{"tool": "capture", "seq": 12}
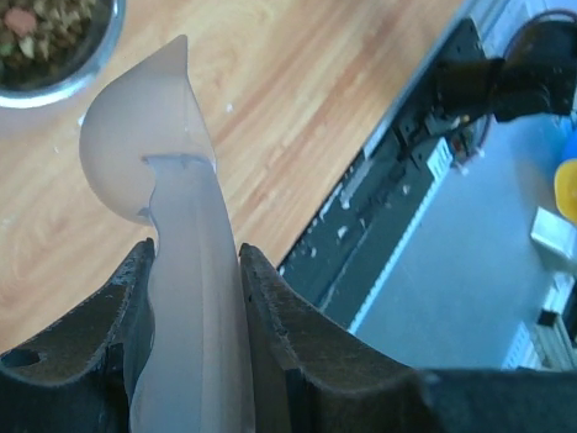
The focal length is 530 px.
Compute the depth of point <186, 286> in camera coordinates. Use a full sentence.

In this image, the depth of point <186, 286> is roughly 4.9 inches.

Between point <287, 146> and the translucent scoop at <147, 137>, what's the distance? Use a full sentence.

The estimated distance from the translucent scoop at <147, 137> to point <287, 146> is 12.6 inches.

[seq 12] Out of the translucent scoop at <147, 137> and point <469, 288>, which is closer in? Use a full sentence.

Of the translucent scoop at <147, 137> and point <469, 288>, the camera is closer to the translucent scoop at <147, 137>.

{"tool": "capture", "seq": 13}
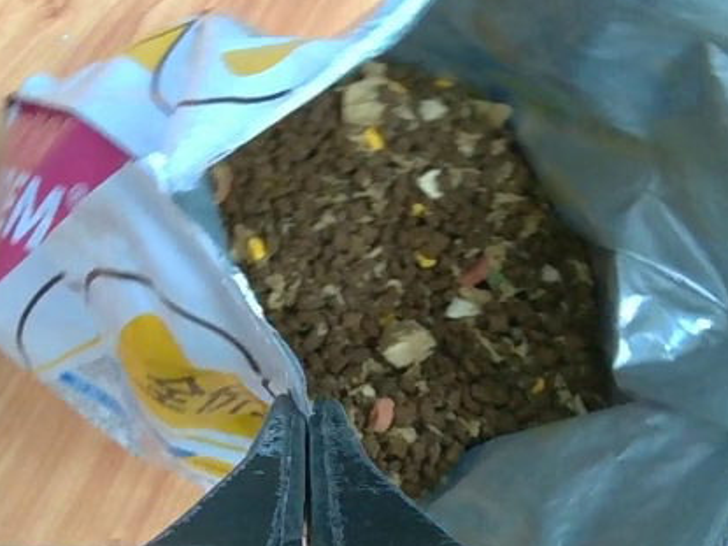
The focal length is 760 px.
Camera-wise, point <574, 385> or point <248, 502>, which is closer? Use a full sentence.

Out of point <574, 385> and point <248, 502>, closest to the camera is point <248, 502>.

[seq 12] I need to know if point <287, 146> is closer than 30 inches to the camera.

Yes.

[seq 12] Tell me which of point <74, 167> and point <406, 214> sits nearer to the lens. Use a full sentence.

Point <74, 167> and point <406, 214> differ in depth, and the closer of them is point <74, 167>.

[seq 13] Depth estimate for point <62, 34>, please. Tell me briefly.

The distance from the camera to point <62, 34> is 15.9 inches.

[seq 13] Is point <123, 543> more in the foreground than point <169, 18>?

Yes.

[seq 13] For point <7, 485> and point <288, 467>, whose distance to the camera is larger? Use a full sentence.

When point <7, 485> and point <288, 467> are compared by camera distance, the farther is point <7, 485>.

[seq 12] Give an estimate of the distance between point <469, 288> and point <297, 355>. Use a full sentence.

Measured in 3D, the distance from point <469, 288> to point <297, 355> is 27.6 inches.

